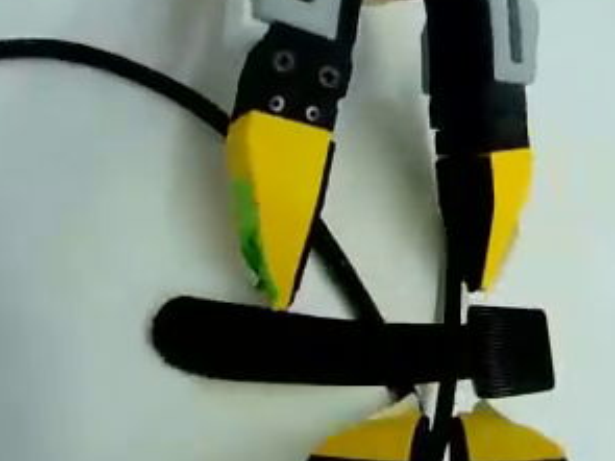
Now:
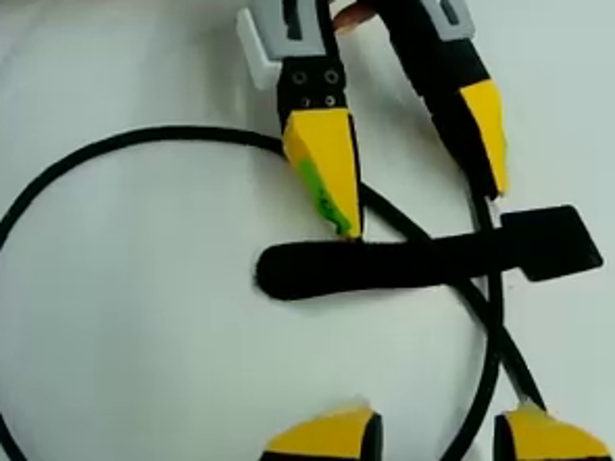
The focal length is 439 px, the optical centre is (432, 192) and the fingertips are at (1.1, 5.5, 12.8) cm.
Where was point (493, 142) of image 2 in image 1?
[501, 227]
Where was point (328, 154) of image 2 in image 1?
[278, 188]
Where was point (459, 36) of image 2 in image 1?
[516, 79]
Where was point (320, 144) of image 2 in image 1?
[272, 172]
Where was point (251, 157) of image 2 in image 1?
[181, 128]
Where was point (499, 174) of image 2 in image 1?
[491, 264]
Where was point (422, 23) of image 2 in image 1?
[479, 44]
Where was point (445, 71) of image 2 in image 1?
[481, 119]
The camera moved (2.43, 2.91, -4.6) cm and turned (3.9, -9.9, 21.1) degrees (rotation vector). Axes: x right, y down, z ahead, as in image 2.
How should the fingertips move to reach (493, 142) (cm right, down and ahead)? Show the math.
In image 1: (501, 227)
Lens distortion: small
Without the rotation = (501, 227) rotated by (-3.9, 9.9, -21.1) degrees = (595, 216)
Shift in x = 595 - 493 = 102 px
Pixels from centre = 595 - 432 = 163 px
Depth = (focal length · move right - pixels from centre · move ahead) / shift = (439 · 2.43 - 163 · (-4.6)) / 102 = (1066.77 - (-749.8)) / 102 = 1816.57 / 102 = 17.8 cm
Right of the camera = (x - centre x) · depth / focal length = (493 - 432) · 17.8 / 439 = 2.5 cm
Down from the camera = (y - centre y) · depth / focal length = (142 - 192) · 17.8 / 439 = -2.0 cm
From the fingertips = (right, down, depth) - fingertips = (2.5, -2.0, 17.8) - (1.1, 5.5, 12.8) = (1.4, -7.5, 5.0) cm
Between the fingers? no
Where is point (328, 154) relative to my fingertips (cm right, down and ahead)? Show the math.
In image 1: (278, 188)
Lens distortion: small
Without the rotation = (278, 188) rotated by (-3.9, 9.9, -21.1) degrees = (371, 257)
Shift in y = 257 - 154 = 103 px
Pixels from centre = 257 - 192 = 65 px
Depth = (focal length · move down - pixels from centre · move ahead) / shift = (439 · 2.91 - 65 · (-4.6)) / 103 = (1277.49 - (-299)) / 103 = 1576.49 / 103 = 15.3 cm
Right of the camera = (x - centre x) · depth / focal length = (328 - 432) · 15.3 / 439 = -3.6 cm
Down from the camera = (y - centre y) · depth / focal length = (154 - 192) · 15.3 / 439 = -1.3 cm
From the fingertips = (right, down, depth) - fingertips = (-3.6, -1.3, 15.3) - (1.1, 5.5, 12.8) = (-4.7, -6.8, 2.5) cm
Between the fingers? no
